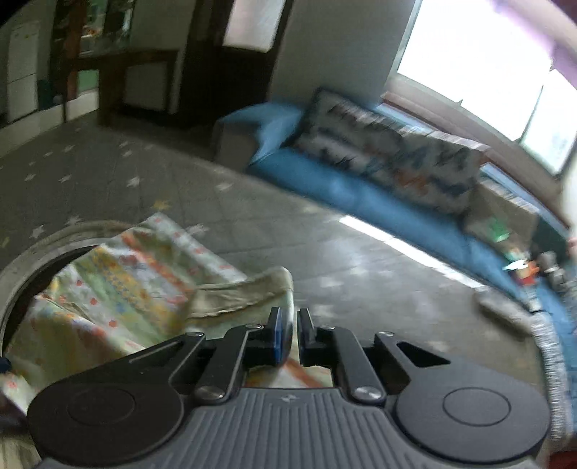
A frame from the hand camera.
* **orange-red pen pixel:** Not in the image
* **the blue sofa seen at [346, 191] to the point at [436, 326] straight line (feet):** 3.3
